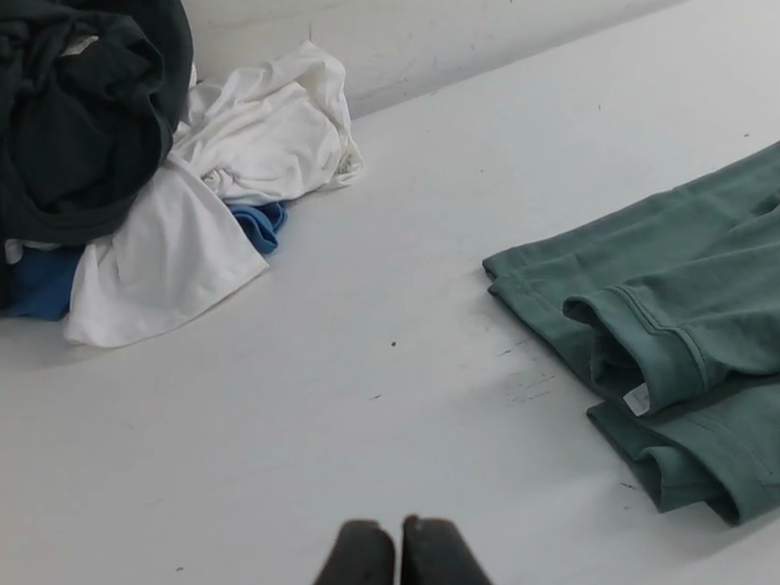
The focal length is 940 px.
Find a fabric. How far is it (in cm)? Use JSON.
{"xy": [262, 141], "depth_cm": 71.7}
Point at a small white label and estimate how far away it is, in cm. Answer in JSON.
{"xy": [639, 397], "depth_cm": 46.3}
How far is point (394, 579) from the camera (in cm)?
10.2
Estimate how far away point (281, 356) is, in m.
0.59
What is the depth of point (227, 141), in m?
0.70
